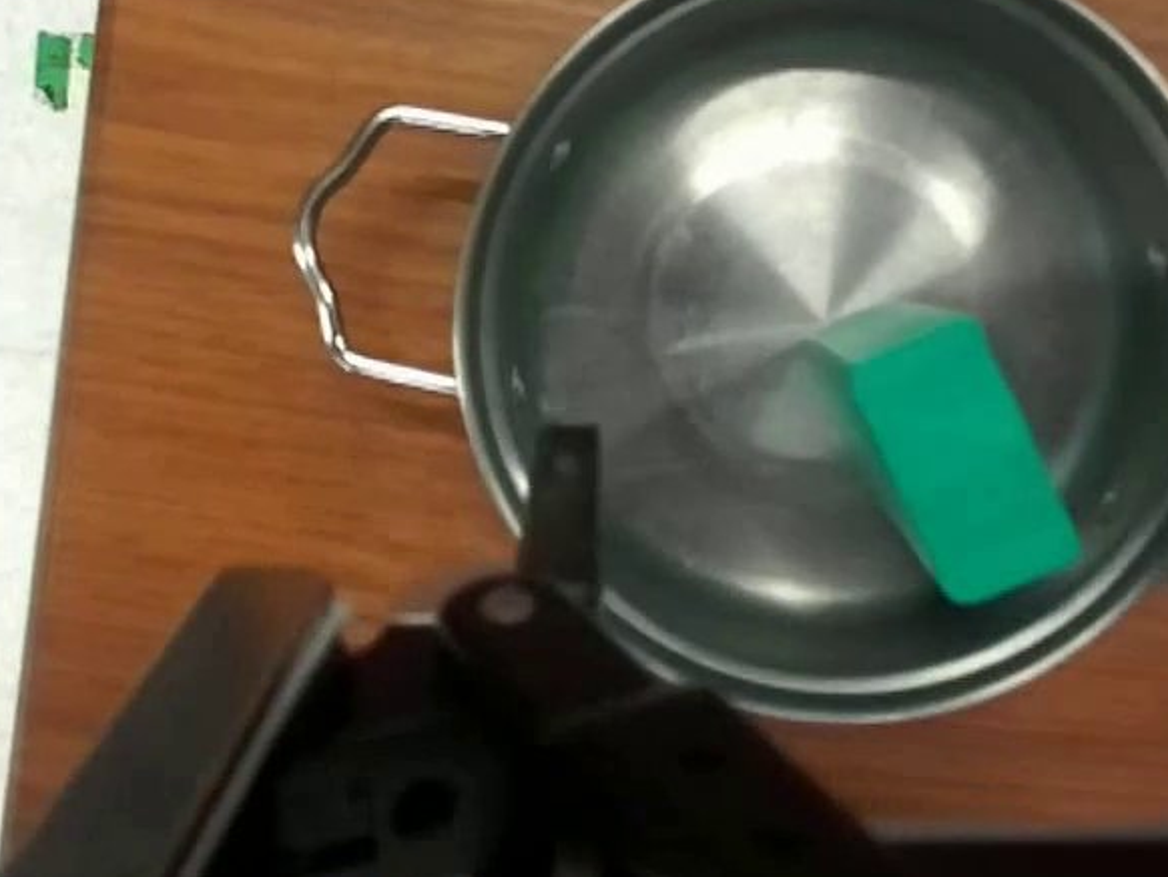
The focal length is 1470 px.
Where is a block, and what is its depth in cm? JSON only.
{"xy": [962, 454], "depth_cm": 18.0}
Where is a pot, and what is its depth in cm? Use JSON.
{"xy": [749, 426], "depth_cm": 20.4}
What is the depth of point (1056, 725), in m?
0.212
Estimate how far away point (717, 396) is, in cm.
20.4
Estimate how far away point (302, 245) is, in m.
0.198
